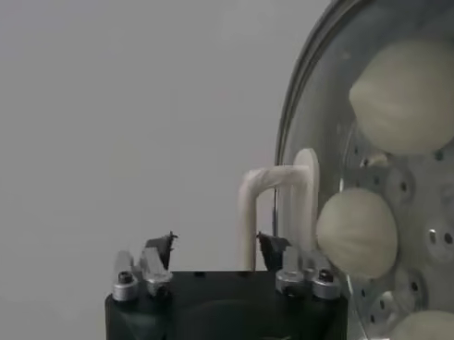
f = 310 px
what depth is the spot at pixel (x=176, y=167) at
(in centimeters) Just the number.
46.4
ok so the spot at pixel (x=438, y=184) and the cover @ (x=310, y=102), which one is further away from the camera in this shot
cover @ (x=310, y=102)
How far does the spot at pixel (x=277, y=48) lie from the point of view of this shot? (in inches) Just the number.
19.9
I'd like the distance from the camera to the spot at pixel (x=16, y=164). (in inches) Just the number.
16.1
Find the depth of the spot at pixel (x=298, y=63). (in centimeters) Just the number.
24.3
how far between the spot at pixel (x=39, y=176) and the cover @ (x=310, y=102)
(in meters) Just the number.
0.378
